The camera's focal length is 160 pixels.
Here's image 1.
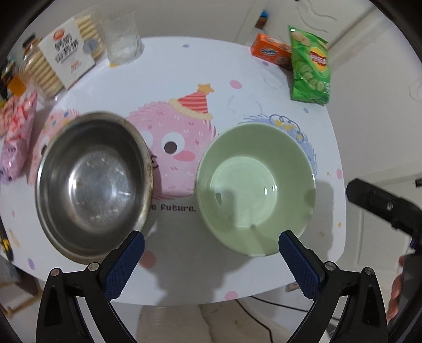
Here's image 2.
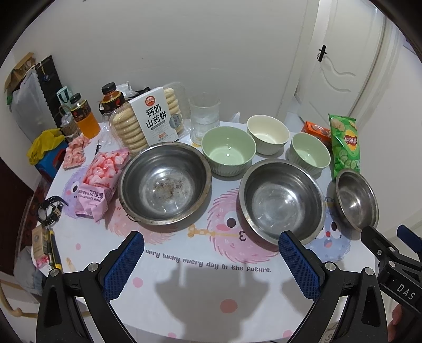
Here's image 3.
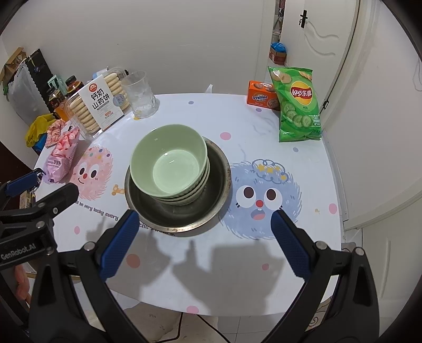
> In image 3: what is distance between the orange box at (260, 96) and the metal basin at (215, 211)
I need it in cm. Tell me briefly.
31.9 centimeters
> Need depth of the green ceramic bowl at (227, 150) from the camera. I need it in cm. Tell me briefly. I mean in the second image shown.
Somewhere near 38.7 centimeters.
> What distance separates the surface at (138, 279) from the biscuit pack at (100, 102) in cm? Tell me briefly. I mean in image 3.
Somewhere around 43.5 centimeters.
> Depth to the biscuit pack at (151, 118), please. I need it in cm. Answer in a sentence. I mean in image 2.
The camera is 32.0 centimeters from the biscuit pack at (151, 118).
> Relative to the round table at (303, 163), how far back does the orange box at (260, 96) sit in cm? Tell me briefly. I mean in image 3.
6.3 centimeters, approximately.
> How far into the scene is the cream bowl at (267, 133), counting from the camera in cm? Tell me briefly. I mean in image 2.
About 41.7 centimeters.
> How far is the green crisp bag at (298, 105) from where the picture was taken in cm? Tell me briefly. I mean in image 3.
30.1 centimeters.
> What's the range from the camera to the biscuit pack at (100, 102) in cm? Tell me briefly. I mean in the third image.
35.6 centimeters, roughly.
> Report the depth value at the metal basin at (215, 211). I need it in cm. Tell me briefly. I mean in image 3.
23.1 centimeters.
